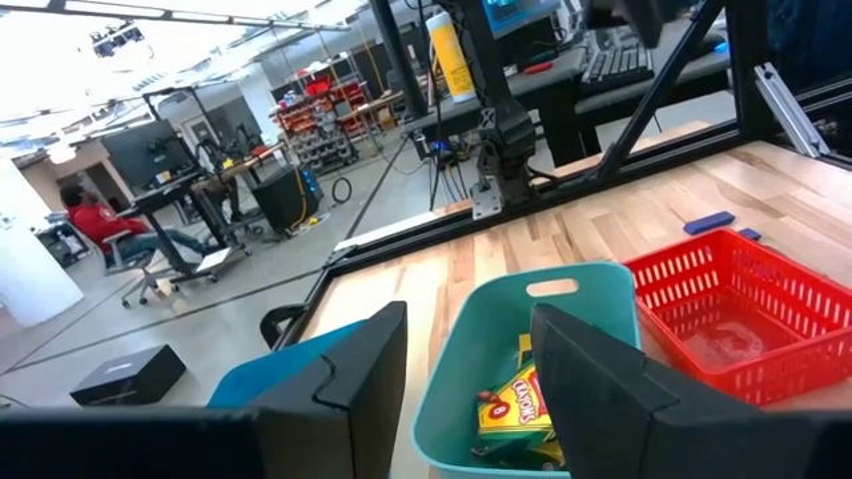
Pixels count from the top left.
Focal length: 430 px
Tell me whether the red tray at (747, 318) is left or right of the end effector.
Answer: right
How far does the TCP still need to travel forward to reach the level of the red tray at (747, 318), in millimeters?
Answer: 213
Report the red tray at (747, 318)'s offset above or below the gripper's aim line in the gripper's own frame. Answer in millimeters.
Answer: 123 down
